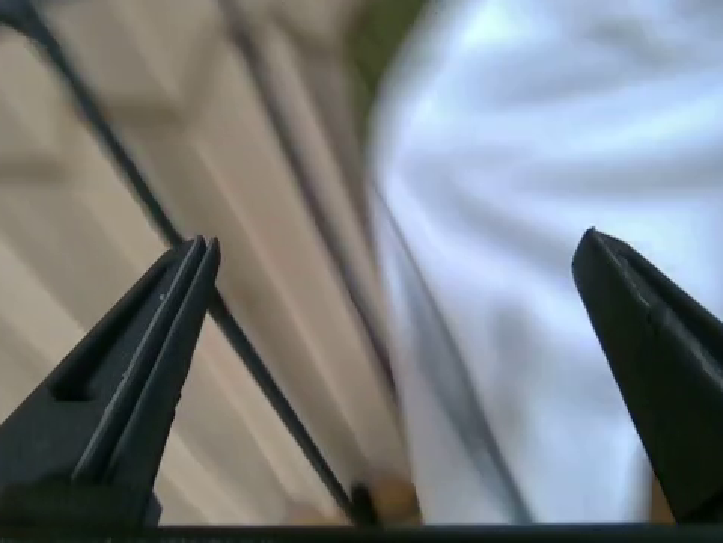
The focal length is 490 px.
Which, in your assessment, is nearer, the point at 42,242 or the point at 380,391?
the point at 42,242

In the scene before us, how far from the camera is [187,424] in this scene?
93.1 centimetres

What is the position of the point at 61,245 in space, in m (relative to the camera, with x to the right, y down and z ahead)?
(-0.434, -0.038, 0.701)

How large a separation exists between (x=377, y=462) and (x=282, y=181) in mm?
831

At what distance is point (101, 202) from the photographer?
2.357ft

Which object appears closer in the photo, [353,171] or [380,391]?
[353,171]

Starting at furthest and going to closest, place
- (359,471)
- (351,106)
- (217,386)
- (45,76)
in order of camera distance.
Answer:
(359,471), (217,386), (351,106), (45,76)

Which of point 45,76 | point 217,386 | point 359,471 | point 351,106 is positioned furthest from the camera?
point 359,471

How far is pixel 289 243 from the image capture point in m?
0.816

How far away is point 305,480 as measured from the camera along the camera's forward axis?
1.145 m

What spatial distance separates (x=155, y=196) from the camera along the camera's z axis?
53.0cm

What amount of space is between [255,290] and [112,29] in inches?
17.58

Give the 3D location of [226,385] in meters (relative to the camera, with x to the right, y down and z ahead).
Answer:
(-0.269, 0.224, 0.965)

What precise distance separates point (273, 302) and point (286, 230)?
17.8cm

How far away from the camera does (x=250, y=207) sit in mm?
791

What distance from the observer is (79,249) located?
2.371 feet

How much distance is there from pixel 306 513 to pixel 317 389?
403 mm

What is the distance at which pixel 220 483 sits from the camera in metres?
1.030

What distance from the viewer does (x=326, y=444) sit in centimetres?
113.0

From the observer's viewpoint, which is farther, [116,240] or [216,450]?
[216,450]

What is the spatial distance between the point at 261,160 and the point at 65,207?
0.286 metres

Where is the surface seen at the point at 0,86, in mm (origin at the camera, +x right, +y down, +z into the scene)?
(-446, -228, 599)

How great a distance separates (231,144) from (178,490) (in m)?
0.806
